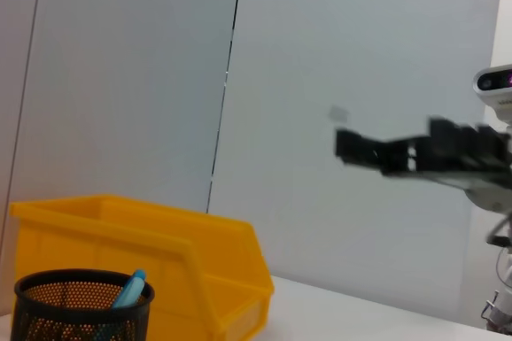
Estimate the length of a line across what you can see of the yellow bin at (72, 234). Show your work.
Real size ≈ 23.9 cm
Edges: (18, 246), (270, 295)
Apparent size = √((270 − 18)² + (295 − 246)²) = 257 px
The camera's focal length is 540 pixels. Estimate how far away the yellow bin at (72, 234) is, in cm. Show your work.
Distance = focal length × real size / apparent size = 540 × 23.9 / 257 = 50.2 cm
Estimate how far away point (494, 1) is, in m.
0.786
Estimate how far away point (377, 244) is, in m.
0.816
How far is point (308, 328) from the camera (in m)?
0.630
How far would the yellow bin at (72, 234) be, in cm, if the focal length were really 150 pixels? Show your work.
Distance = focal length × real size / apparent size = 150 × 23.9 / 257 = 13.9 cm
